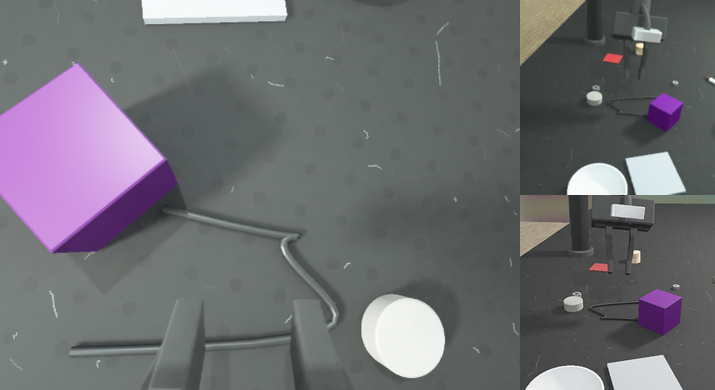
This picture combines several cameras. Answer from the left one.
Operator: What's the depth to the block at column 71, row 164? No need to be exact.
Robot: 14 cm.
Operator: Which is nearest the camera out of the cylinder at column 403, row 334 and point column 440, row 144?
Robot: The cylinder at column 403, row 334.
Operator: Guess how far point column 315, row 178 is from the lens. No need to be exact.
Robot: 23 cm.
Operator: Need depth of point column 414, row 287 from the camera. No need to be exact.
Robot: 22 cm.
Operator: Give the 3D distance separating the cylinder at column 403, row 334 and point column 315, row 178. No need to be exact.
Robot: 11 cm.
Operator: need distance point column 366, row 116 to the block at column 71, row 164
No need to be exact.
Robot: 19 cm.
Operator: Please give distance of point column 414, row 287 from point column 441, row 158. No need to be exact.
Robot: 10 cm.
